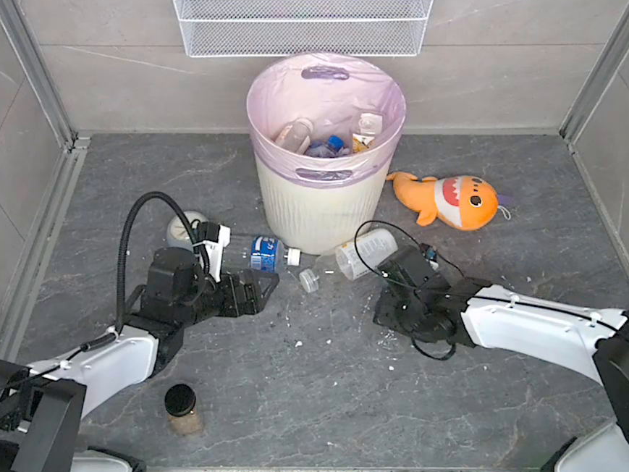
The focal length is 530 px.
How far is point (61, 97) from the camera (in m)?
1.185
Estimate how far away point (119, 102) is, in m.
1.189
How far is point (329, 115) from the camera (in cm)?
103.5
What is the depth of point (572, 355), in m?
0.522
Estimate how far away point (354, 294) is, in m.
0.970
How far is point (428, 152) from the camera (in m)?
1.199
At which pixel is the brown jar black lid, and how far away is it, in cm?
(180, 402), 75.8 cm
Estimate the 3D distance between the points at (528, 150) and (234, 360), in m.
0.802
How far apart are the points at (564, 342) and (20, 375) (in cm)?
51.8
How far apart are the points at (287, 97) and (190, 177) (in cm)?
31.1
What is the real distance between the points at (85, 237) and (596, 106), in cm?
113.4
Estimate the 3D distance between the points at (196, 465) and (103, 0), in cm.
82.9
